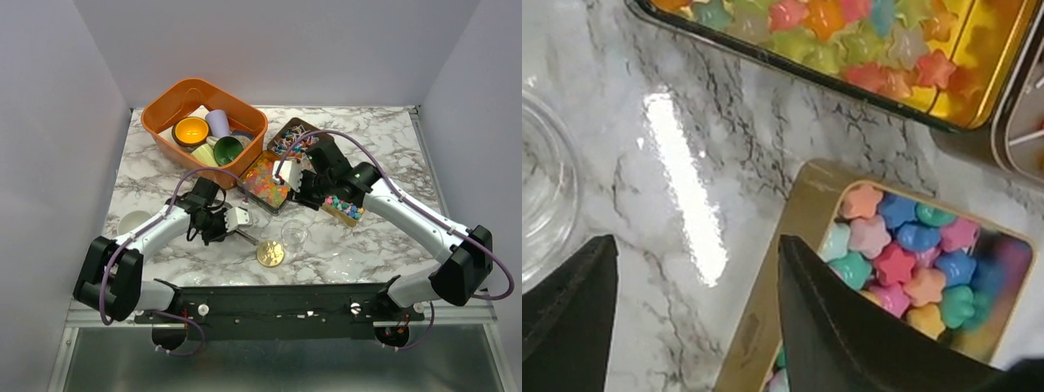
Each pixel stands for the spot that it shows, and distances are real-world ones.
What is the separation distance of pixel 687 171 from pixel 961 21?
0.16m

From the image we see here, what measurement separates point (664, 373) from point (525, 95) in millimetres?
158

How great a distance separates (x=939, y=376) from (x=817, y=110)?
26.3 cm

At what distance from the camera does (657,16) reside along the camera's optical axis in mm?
247

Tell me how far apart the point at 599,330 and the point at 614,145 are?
185 mm

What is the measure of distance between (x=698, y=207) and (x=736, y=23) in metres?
0.09

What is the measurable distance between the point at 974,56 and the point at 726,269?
164mm

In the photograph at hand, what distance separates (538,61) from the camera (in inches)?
11.00

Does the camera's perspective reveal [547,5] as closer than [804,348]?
No

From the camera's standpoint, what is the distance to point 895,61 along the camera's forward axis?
0.33m

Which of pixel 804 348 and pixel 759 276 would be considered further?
pixel 759 276

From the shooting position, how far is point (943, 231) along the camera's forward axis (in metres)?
0.35

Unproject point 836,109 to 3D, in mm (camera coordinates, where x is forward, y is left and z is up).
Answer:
(333, -27, 45)

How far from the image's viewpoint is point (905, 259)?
34.7 centimetres

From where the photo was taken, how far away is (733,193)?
325 millimetres

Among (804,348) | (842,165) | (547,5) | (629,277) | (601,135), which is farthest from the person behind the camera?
(842,165)

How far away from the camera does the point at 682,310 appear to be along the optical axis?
1.089 feet

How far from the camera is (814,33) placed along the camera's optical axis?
1.012 ft

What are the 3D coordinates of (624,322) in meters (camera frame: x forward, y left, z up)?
(0.323, 0.080, -0.064)

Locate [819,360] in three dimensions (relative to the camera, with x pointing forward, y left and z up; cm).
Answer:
(9.2, -0.5, -2.3)

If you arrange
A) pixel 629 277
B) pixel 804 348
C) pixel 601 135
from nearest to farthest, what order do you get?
pixel 804 348 < pixel 601 135 < pixel 629 277

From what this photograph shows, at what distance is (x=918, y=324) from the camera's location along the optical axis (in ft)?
1.18

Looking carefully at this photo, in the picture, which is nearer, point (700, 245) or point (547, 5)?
point (547, 5)
